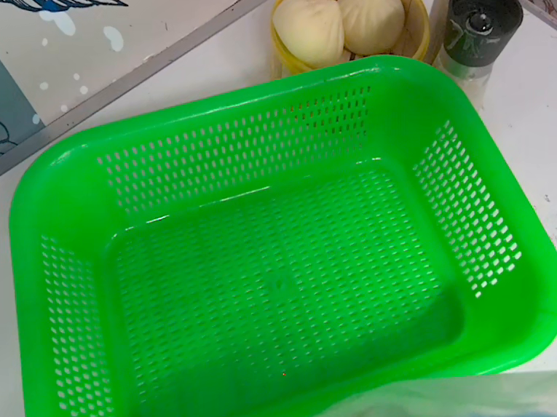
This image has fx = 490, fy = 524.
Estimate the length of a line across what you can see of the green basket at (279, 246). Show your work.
Real size ≈ 37.5 cm
Edge pixels: (20, 352), (510, 171)
Size in pixels = √((510 − 20)² + (352 − 171)²) = 522 px
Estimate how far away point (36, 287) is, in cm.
34.5
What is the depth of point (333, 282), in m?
0.449
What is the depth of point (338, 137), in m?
0.473
